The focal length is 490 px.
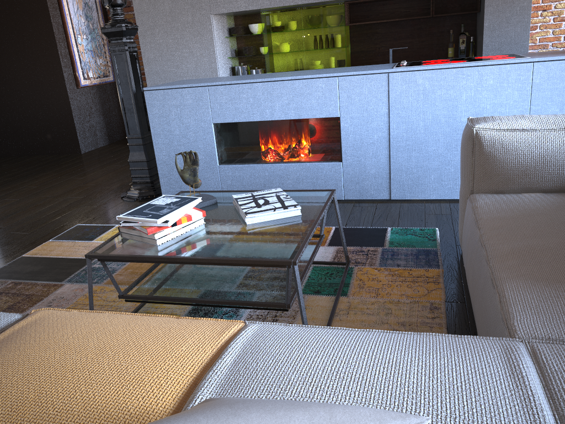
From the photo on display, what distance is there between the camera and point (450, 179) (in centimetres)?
308

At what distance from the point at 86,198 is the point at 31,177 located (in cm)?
136

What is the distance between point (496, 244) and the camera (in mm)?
1584

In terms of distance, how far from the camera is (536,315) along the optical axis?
1.18 m

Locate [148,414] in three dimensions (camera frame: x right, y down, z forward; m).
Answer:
(-0.25, 0.38, 0.92)

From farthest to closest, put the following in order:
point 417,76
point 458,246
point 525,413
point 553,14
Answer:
point 553,14
point 417,76
point 458,246
point 525,413

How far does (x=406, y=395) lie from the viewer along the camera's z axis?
0.88m

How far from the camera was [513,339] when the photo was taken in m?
1.12

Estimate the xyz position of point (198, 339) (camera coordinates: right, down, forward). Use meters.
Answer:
(-0.20, 0.30, 1.18)

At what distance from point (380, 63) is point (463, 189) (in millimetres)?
3972

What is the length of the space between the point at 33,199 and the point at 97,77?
8.59ft

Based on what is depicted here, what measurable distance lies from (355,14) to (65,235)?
4.16 meters

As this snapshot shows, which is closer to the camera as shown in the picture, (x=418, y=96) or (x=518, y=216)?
(x=518, y=216)

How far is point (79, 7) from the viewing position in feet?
19.2

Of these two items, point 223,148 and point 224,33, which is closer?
point 223,148

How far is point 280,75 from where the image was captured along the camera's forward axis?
3350 millimetres

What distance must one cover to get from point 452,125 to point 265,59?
3306mm

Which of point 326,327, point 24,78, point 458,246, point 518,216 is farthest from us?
point 24,78

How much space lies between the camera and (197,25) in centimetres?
548

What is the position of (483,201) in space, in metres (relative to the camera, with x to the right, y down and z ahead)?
(0.81, -0.06, 1.98)

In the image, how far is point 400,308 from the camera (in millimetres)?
1949

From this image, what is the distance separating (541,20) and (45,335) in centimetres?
573

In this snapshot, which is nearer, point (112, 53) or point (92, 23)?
point (112, 53)
